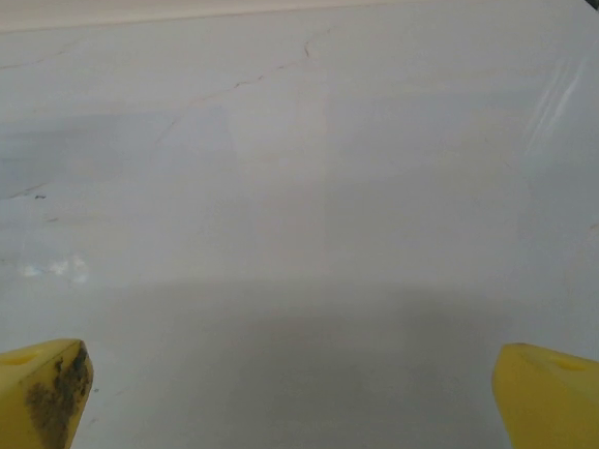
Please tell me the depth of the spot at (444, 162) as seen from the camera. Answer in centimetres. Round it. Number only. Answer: 23
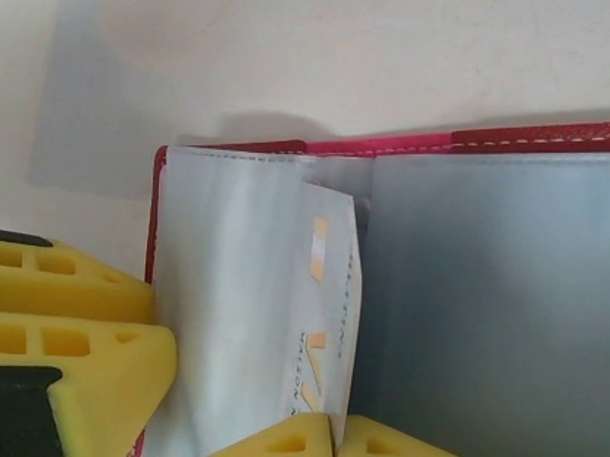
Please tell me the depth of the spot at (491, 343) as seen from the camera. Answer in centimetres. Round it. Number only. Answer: 10
